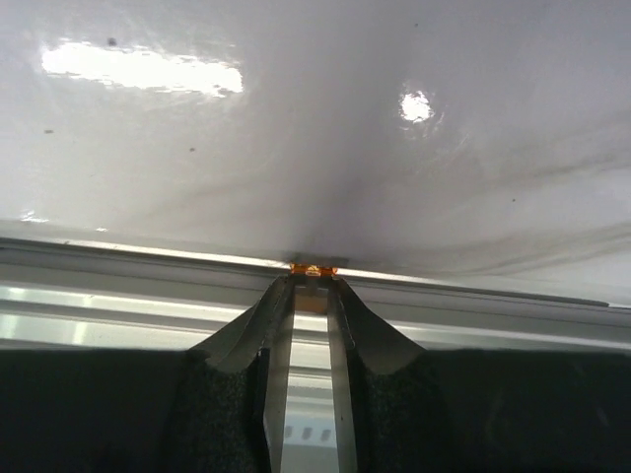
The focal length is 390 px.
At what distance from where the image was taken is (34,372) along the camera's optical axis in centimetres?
3.2

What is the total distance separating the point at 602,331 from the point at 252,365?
0.154 metres

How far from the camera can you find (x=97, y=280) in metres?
0.145

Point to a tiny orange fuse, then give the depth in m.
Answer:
[314,269], 0.138 m

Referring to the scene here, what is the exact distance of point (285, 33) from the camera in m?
0.081

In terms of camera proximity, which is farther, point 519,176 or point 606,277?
point 606,277

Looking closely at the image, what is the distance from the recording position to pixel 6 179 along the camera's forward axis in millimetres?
109

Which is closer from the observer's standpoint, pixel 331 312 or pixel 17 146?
pixel 17 146

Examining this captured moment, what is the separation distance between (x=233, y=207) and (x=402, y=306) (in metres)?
0.074

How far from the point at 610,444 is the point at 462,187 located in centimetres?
8.6

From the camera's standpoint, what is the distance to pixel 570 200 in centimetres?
11.0

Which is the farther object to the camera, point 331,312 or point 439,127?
point 331,312

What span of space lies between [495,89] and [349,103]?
34 millimetres

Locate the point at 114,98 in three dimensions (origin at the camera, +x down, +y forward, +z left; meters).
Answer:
(-0.034, 0.091, 0.049)

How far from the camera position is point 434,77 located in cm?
8.7

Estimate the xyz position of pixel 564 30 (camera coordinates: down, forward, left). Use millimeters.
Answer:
(-43, 79, -51)

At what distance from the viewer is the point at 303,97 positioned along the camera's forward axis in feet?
0.298

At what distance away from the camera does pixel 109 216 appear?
11.8 cm
